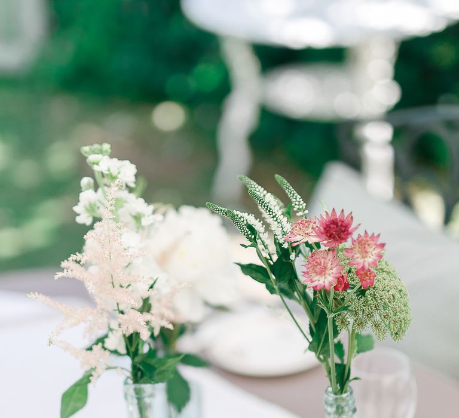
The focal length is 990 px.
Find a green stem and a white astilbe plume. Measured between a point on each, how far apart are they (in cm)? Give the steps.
Green stem: pixel (331, 345), depth ≈ 80.2 cm
White astilbe plume: pixel (109, 289), depth ≈ 80.5 cm
Difference across the image ≈ 18.6 cm
Depth difference = 80.5 − 80.2 = 0.3 cm
Distance = √(difference across the image² + depth difference²) = √(18.6² + 0.3²) = 18.6 cm
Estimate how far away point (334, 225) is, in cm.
74.4
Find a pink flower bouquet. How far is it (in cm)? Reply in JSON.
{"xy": [324, 277], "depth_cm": 74.4}
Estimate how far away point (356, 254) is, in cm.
74.6
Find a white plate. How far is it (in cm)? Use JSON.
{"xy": [259, 343], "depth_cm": 113.7}
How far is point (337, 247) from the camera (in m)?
0.761
